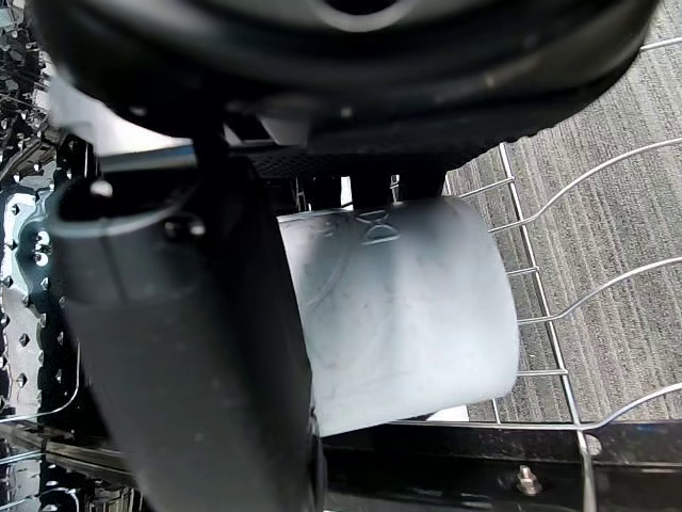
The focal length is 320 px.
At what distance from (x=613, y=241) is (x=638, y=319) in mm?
130

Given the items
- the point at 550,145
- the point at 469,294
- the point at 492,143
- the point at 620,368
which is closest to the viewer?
the point at 492,143

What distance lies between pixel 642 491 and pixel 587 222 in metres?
0.576

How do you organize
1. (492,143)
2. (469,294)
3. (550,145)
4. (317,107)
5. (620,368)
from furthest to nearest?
(550,145), (620,368), (469,294), (492,143), (317,107)

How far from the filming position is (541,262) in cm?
57.6

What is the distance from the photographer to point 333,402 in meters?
0.088

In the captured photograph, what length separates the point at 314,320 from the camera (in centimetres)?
8.7

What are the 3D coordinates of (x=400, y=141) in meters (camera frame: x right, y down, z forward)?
(0.009, -0.021, 0.056)

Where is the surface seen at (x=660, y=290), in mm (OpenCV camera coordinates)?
(467, 43, 475)

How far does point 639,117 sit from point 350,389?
71.8 centimetres

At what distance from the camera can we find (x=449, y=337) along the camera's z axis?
0.300ft

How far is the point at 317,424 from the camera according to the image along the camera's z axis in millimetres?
84

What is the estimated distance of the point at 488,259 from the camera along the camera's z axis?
92mm

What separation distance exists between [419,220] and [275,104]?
0.060m

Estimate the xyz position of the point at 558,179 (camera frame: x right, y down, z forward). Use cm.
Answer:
(38.9, -15.0, 59.1)

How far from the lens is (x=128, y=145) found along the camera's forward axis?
0.147 ft

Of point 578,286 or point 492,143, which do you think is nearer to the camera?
point 492,143

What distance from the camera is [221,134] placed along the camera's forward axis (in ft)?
0.173

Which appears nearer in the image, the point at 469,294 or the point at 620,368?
the point at 469,294

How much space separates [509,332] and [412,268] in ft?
0.108

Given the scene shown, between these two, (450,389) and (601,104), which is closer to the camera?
(450,389)

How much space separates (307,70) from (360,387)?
76mm

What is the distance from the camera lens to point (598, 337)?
0.506 m
